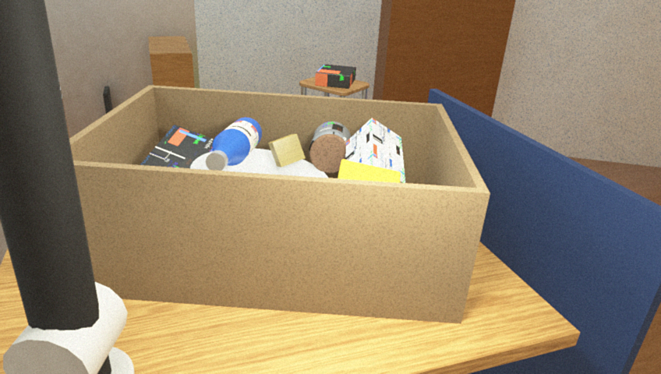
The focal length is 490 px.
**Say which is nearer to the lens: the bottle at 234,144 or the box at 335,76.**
the bottle

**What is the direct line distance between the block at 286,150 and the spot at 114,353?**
43.2 centimeters

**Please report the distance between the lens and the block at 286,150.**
88.3 centimeters

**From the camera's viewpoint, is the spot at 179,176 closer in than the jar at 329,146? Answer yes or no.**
yes

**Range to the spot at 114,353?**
60.1 centimeters

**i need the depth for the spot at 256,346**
67.0 centimeters

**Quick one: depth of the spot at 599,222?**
82.0 centimeters

